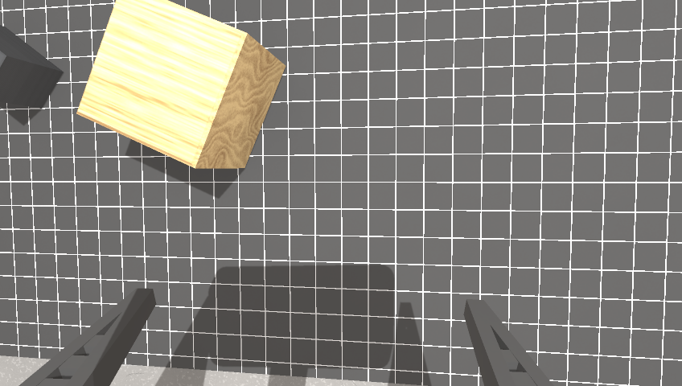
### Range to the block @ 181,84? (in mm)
146

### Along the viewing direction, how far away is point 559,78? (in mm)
174

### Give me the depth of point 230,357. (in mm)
202

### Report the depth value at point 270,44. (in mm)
191

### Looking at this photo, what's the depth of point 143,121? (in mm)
149

